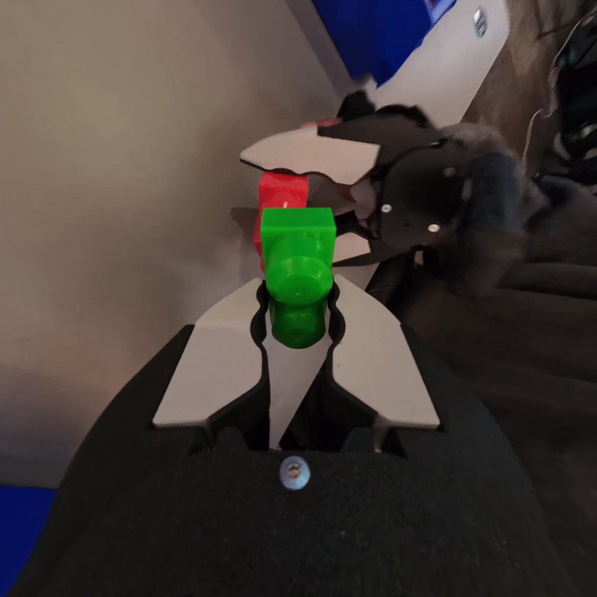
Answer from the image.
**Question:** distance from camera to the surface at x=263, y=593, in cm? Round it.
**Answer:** 4cm

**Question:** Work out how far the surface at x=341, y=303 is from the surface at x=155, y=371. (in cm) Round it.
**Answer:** 7cm

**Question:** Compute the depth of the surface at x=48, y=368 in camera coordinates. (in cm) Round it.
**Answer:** 20cm

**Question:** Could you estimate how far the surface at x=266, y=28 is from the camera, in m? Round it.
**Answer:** 0.23m

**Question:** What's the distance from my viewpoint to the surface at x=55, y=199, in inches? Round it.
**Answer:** 7in

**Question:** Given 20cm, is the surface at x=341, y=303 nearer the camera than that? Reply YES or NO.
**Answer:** YES

